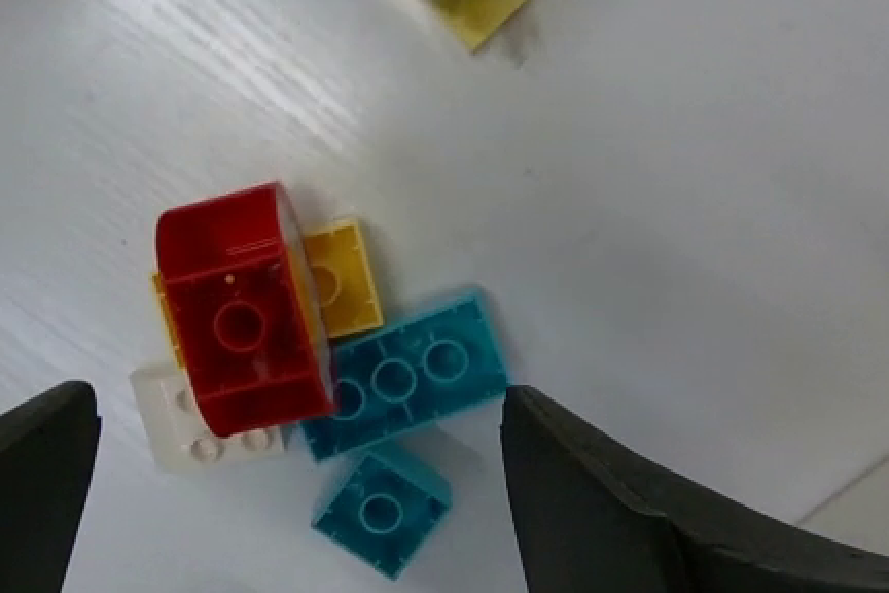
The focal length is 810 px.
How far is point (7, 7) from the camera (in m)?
0.25
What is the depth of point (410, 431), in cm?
26.2
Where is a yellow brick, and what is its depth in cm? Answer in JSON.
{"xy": [338, 258], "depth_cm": 23.3}
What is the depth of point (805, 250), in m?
0.24
